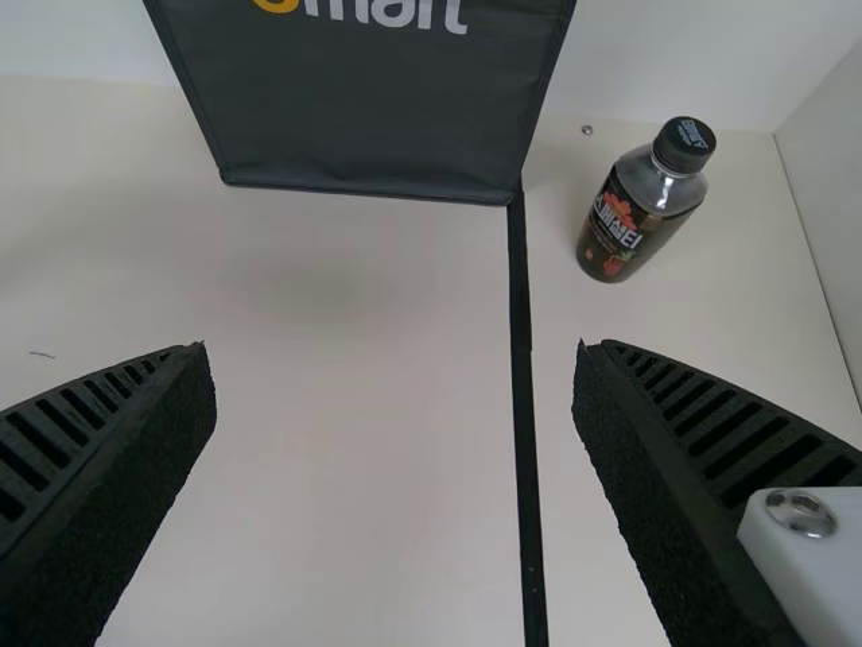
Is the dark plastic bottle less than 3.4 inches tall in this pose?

Nope.

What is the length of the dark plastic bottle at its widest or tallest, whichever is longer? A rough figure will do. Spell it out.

Six inches.

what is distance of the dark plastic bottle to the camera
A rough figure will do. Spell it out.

Sixteen inches.

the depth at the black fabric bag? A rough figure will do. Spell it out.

Seventeen inches.

